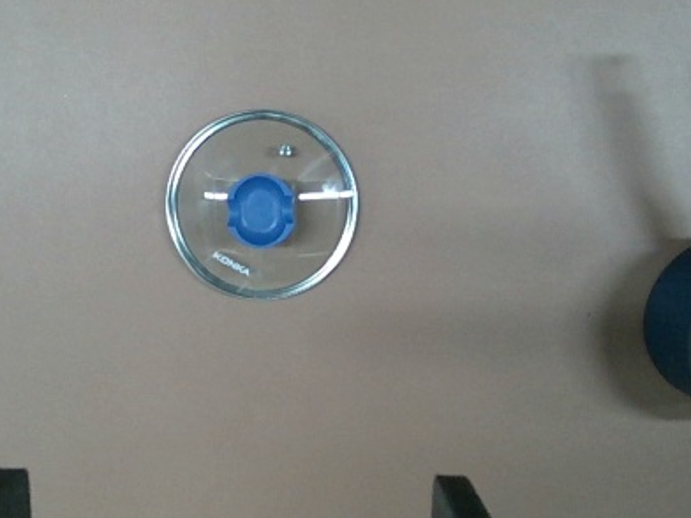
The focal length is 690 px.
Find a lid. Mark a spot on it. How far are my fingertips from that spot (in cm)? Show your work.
Where the fingertips would meet: pixel (232, 514), depth: about 16.4 cm
Lid: pixel (263, 203), depth: about 56.5 cm
Forward = object depth - fingertip depth = 56.5 - 16.4 = 40.1 cm
Right of the fingertips: about 0.1 cm
Down from the fingertips: about -10.6 cm
Total distance = sqrt(forward^2 + right^2 + down^2) = sqrt(40.1^2 + 0.1^2 + (-10.6)^2) = 41.5 cm
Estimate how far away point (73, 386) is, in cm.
64.4
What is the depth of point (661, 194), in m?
0.626
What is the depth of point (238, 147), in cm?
61.5
